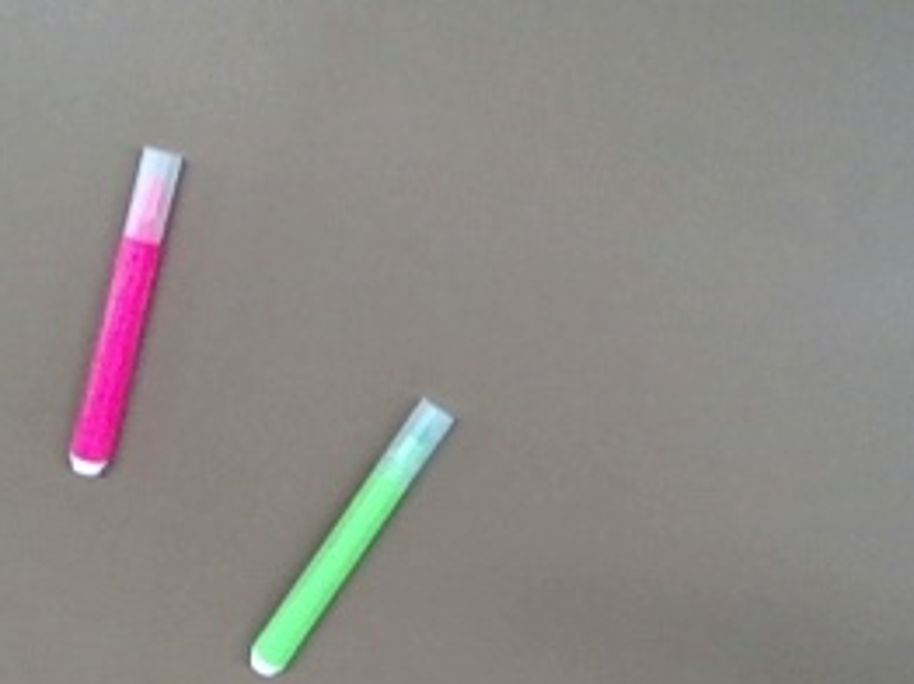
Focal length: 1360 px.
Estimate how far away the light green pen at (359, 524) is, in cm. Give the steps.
Real size ~ 13.3 cm
Edges: (257, 672), (440, 408)
Size in pixels = sqrt((440 - 257)**2 + (672 - 408)**2) = 321 px
Depth = focal length * real size / size in pixels = 1360 * 13.3 / 321 = 56.3 cm
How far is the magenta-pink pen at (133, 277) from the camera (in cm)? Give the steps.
Real size ~ 13.2 cm
Edges: (87, 472), (164, 153)
Size in pixels = sqrt((164 - 87)**2 + (472 - 153)**2) = 328 px
Depth = focal length * real size / size in pixels = 1360 * 13.2 / 328 = 54.7 cm
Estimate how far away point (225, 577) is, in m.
0.563
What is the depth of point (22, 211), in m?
0.540
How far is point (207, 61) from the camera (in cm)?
52.8
